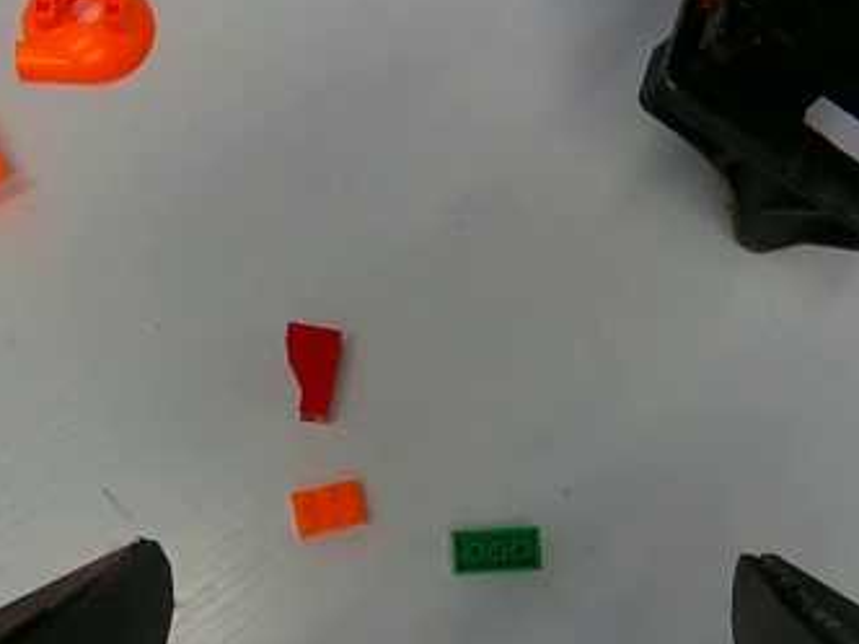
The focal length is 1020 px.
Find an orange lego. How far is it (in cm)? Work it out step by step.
Position in the image: (327, 508)
Opposite edges: (296, 515), (362, 502)
Size in the image = √((362 - 296)² + (515 - 502)²) = 67 px
Physical size ≈ 2.3 cm
Depth = focal length × physical size / size in the image = 1020 × 2.3 / 67 = 35.0 cm
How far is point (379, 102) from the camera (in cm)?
39.2
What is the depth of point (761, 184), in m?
0.35
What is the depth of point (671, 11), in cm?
41.9
